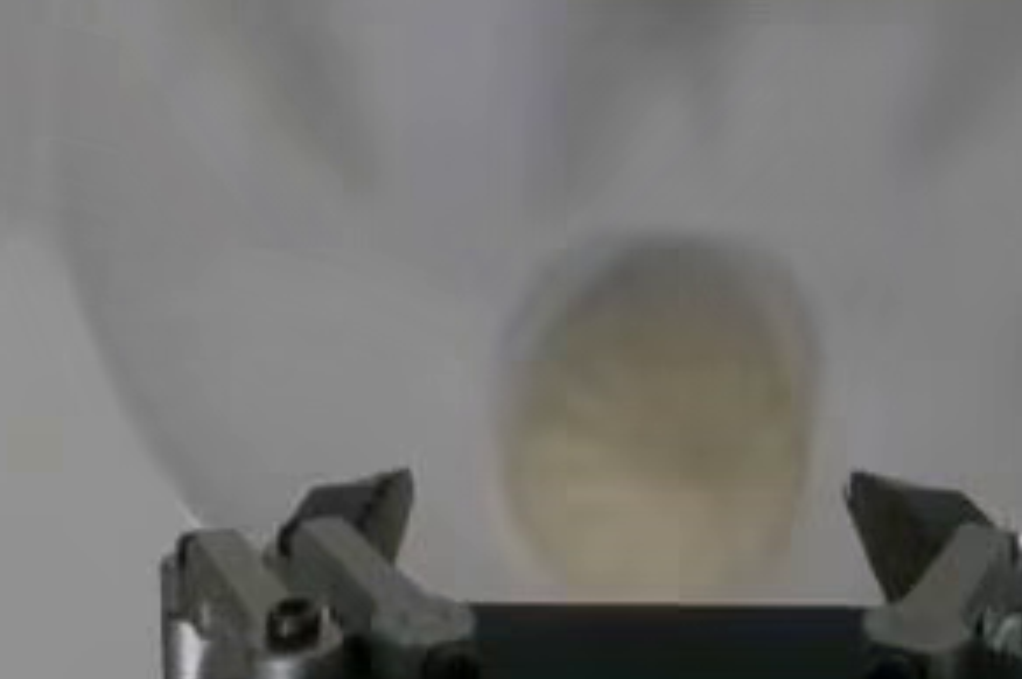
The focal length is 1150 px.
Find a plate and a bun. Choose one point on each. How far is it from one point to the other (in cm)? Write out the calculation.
Plate: pixel (323, 33), depth ≈ 29.3 cm
Bun: pixel (656, 414), depth ≈ 31.6 cm
Gap across the image ≈ 13.3 cm
Depth gap = 31.6 - 29.3 = 2.3 cm
Straight-line distance = √(gap across the image² + depth gap²) = √(13.3² + 2.3²) = 13.5 cm
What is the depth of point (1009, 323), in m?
0.326
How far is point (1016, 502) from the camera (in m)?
0.333
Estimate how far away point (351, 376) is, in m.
0.305
